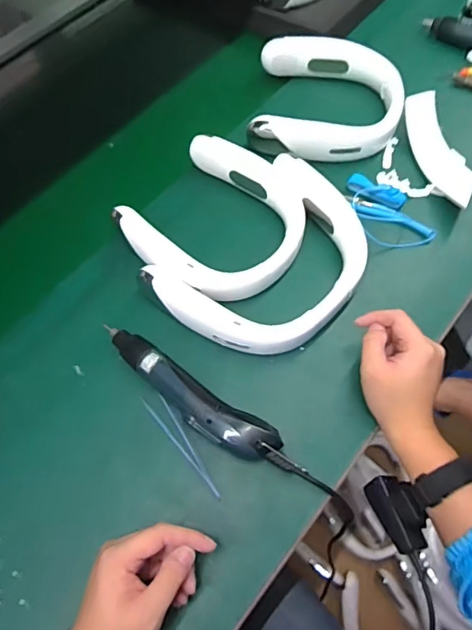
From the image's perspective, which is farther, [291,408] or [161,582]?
[291,408]

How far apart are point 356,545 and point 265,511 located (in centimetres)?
75.5

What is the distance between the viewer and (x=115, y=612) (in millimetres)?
358

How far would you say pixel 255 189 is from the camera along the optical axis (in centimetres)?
61.4

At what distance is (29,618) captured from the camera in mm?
426

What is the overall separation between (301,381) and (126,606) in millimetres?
271

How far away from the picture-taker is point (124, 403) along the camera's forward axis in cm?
51.8

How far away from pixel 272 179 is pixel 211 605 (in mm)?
467

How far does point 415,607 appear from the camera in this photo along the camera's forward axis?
3.431 feet

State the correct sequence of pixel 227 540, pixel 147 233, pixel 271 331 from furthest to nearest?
pixel 147 233, pixel 271 331, pixel 227 540

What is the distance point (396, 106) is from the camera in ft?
2.175

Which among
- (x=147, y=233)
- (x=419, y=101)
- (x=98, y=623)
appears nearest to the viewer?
(x=98, y=623)

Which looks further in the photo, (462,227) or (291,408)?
(462,227)

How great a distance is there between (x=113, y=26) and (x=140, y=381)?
72.52 inches

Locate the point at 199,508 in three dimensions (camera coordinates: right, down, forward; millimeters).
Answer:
(-35, 185, 466)

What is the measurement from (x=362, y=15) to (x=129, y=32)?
142.4cm

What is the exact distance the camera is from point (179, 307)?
522 mm

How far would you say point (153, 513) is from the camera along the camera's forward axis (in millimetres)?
467

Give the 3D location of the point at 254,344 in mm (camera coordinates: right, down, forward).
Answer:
(19, 31, 510)

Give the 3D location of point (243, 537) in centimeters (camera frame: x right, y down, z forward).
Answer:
(0.7, 20.7, 45.1)

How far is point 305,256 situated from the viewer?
58.6cm

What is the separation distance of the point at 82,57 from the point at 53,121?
10.94 inches

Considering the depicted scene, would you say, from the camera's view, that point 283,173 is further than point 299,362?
Yes
